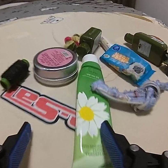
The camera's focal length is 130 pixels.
i need the depth for the green daisy tube seen at (91, 111)
Use cm.
13.4 centimeters or so.
If I'm looking through this camera, how far away is the blue packet seen at (127, 63)? Use cm.
It's 19.6 centimeters away.
Answer this for the image: pixel (150, 15) closer to the camera than pixel (52, 111)?
No
In this image, which is closer: the pink-lidded tin seen at (56, 66) or pixel (162, 18)?
Closer: the pink-lidded tin seen at (56, 66)
Quick one: pixel (117, 67) or pixel (92, 107), which is farther out from the camera?
Pixel (117, 67) is more distant.
